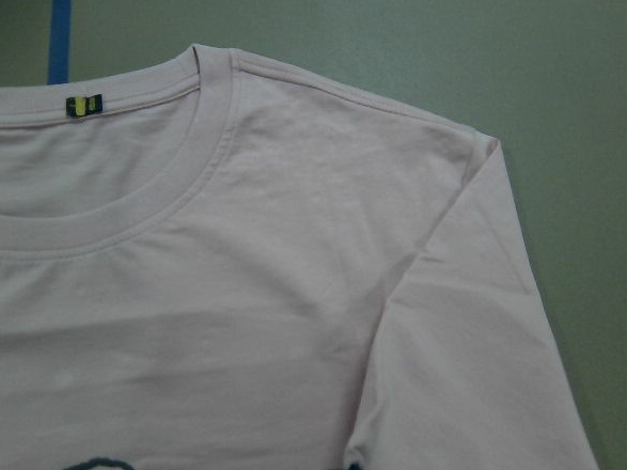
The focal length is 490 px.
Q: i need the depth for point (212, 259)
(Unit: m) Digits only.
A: 0.225
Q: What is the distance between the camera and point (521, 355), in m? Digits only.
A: 0.221
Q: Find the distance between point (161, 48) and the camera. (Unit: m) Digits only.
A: 0.266
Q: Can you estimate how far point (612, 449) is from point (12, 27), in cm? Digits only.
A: 35.7
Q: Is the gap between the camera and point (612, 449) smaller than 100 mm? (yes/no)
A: No.
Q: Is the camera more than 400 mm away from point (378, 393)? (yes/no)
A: No.
